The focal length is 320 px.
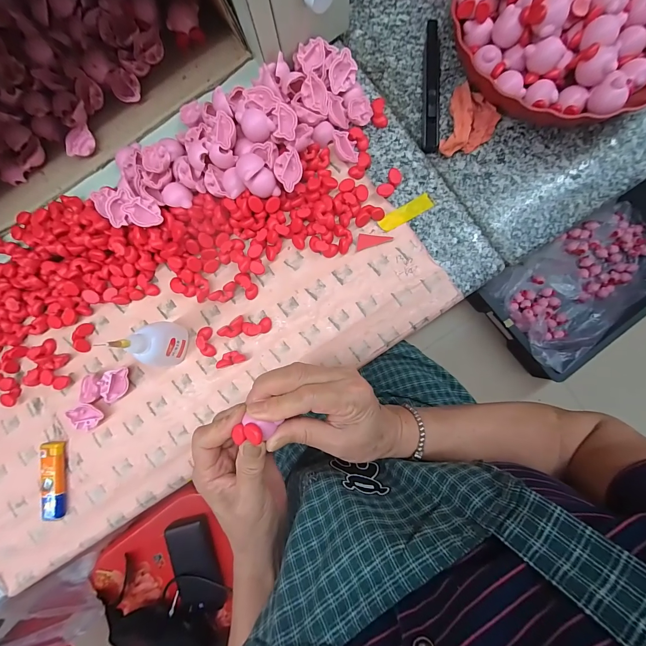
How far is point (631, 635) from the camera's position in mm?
133

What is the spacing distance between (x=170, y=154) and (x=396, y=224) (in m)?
0.243

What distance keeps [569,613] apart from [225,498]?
0.745 ft

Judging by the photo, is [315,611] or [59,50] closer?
[315,611]

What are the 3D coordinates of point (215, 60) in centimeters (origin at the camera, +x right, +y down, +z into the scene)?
(-11.9, -29.0, 35.1)

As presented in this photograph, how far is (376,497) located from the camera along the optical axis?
26.2 centimetres

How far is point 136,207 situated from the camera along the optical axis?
12.44 inches

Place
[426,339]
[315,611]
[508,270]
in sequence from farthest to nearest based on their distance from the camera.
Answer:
[426,339] > [508,270] > [315,611]

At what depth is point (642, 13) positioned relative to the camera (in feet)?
1.054

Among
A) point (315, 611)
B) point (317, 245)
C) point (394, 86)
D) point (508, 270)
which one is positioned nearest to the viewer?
point (315, 611)

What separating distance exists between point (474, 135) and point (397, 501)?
1.220ft

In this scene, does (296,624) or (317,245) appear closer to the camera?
(296,624)

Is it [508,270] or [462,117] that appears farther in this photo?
[508,270]

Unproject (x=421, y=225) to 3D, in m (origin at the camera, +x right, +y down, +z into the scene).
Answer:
(0.106, -0.105, 0.342)

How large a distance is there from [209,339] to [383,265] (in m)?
0.202

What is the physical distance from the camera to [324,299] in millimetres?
337

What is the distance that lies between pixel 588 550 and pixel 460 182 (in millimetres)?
330

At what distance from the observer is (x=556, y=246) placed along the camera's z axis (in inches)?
40.41

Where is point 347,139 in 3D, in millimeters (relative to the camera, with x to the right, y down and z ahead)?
(26, -198, 341)

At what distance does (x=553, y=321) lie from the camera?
3.353 feet

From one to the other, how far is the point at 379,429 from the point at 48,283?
0.384 meters

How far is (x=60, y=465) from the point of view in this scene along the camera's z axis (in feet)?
1.114

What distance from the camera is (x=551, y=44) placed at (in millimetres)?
304
